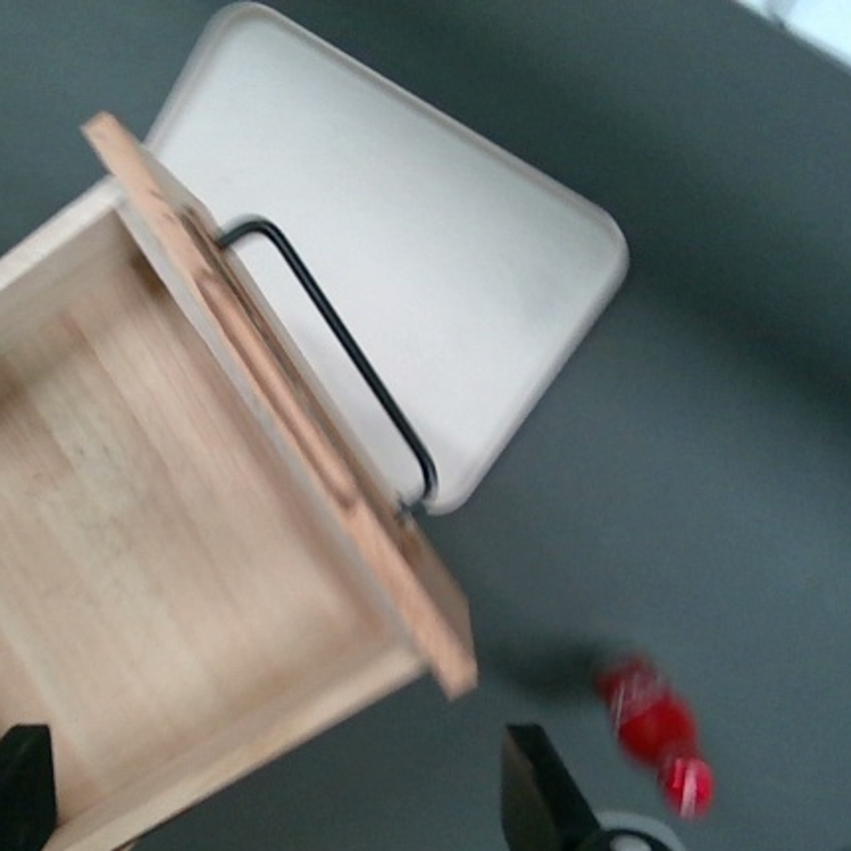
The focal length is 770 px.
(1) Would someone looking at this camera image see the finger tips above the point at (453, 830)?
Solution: yes
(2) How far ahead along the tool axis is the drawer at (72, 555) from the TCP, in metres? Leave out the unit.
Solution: 0.265
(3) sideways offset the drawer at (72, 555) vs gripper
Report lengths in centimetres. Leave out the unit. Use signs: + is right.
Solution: -12.7
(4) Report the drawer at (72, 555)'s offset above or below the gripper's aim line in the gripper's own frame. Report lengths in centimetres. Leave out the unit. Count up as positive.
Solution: -2.5
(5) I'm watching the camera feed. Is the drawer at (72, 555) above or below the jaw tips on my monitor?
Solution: above
